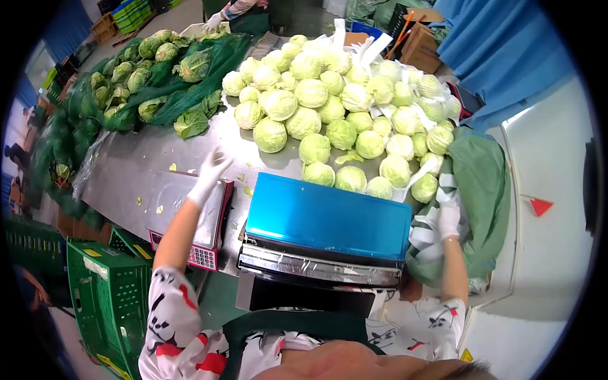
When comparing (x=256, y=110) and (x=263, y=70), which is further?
(x=256, y=110)

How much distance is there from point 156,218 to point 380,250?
746 millimetres

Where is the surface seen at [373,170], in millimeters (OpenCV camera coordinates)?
(314, -79, 797)

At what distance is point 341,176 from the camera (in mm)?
641

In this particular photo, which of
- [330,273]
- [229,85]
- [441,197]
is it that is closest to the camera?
[330,273]

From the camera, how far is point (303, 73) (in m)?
0.63

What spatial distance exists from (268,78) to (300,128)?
0.746 feet

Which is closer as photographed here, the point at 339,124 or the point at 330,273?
the point at 330,273

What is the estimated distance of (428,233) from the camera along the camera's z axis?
1.885 ft

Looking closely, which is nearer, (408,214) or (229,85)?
(408,214)

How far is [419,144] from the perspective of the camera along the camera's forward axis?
71.7 centimetres

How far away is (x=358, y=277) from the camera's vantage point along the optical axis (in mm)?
499

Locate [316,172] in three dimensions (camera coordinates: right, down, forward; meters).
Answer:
(0.052, -0.053, 0.620)

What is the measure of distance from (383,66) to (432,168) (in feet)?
1.65

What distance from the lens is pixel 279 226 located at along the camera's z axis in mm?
519

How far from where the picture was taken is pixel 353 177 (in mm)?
625

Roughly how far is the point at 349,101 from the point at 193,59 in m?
0.76

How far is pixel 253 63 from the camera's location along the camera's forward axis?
0.66 metres

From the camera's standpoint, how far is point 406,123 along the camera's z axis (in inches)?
26.15

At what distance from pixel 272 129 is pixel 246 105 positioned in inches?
6.32

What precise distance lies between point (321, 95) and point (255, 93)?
0.936 feet

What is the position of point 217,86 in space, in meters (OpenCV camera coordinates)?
(-0.403, -0.496, 0.792)

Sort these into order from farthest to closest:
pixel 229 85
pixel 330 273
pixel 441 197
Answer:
pixel 229 85
pixel 441 197
pixel 330 273
